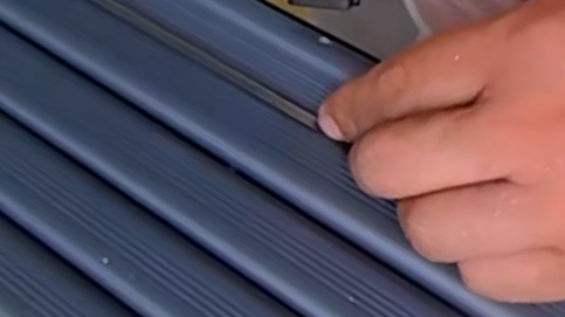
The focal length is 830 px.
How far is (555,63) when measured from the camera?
0.701 feet

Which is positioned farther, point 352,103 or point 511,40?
point 352,103

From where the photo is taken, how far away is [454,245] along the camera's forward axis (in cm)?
22.6

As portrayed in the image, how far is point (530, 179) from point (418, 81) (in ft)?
0.140

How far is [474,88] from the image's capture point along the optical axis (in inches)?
8.96

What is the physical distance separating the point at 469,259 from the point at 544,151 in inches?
1.38

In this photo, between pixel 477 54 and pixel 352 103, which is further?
pixel 352 103

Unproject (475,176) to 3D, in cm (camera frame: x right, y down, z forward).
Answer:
(4.9, 0.5, 21.9)

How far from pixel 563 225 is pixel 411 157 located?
0.041 m

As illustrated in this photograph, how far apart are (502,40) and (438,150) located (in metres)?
0.034

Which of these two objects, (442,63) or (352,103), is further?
(352,103)

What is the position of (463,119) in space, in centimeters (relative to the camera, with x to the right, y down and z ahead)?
(4.6, -1.0, 22.0)

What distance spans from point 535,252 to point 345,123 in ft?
0.240

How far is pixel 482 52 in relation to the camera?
227 mm

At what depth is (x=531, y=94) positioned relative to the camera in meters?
0.215

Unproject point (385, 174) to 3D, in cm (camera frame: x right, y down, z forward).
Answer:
(2.7, 0.4, 22.7)

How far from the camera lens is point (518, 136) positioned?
0.214 meters

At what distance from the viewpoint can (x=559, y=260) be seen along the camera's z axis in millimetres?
220

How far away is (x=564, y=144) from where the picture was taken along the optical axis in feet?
0.693

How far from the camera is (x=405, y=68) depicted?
0.240m
